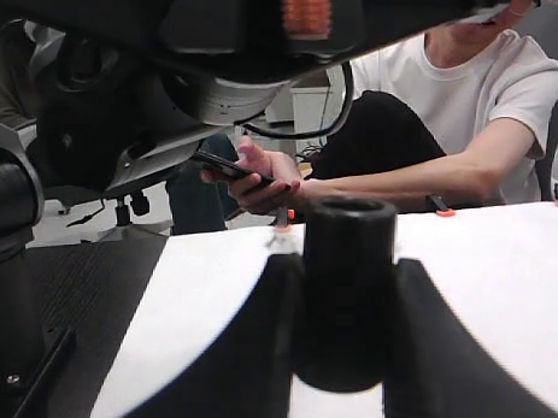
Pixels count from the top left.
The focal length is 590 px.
Across, is the black sleeve bigger than 1.4 in?
A. No
B. Yes
A
how long the black sleeve is?
A. 5.4 in
B. 2.6 in
C. 1.3 in
C
Find the distance between the seated person and the camera.
A. 37.6 in
B. 26.5 in
A
